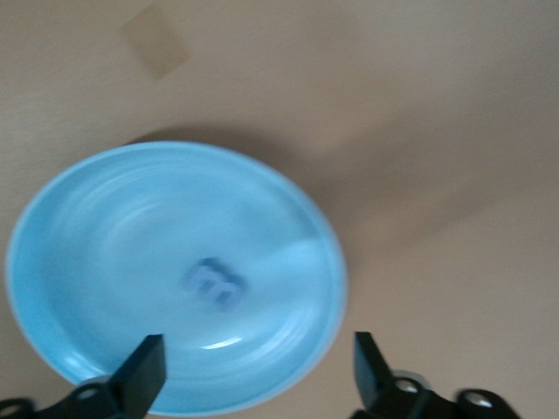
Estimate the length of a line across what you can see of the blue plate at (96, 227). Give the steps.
Actual size ≈ 19.9 cm
Edge pixels: (21, 216), (335, 337)
Size in pixels = √((335 - 21)² + (337 - 216)²) = 337 px
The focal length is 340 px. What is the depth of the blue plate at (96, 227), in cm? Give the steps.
Depth = focal length × actual size / size in pixels = 340 × 19.9 / 337 = 20.1 cm
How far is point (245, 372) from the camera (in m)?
0.25
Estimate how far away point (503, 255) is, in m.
0.24
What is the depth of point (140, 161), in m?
0.18
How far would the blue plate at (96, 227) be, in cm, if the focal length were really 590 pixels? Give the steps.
Depth = focal length × actual size / size in pixels = 590 × 19.9 / 337 = 34.8 cm
